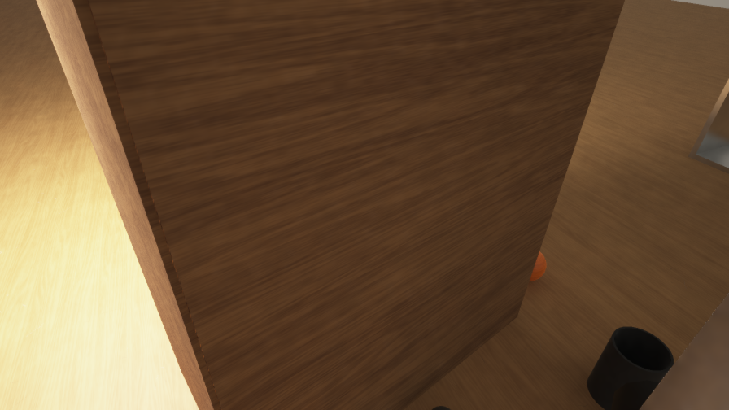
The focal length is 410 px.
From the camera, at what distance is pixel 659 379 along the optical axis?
0.530 meters

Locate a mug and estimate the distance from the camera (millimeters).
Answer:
(625,371), 540 millimeters

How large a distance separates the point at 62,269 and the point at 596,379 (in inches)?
37.71

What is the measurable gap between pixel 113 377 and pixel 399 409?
16.82 inches

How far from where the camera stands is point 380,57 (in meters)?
0.265

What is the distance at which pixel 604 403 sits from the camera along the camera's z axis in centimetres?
58.3

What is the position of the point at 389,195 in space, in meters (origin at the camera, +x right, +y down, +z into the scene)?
(0.020, -0.008, 0.337)

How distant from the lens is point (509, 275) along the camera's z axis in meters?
0.603

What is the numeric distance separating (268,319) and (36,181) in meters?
1.096

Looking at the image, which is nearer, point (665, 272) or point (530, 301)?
point (530, 301)

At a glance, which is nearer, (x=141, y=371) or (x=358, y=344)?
(x=358, y=344)

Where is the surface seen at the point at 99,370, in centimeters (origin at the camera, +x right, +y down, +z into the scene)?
(-40.3, 25.2, 62.3)

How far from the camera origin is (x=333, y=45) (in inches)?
9.44

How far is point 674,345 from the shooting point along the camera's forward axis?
681mm

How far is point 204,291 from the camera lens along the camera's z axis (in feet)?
0.861

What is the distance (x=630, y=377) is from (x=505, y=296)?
0.184 metres

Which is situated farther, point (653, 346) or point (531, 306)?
point (531, 306)

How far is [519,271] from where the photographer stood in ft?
2.041
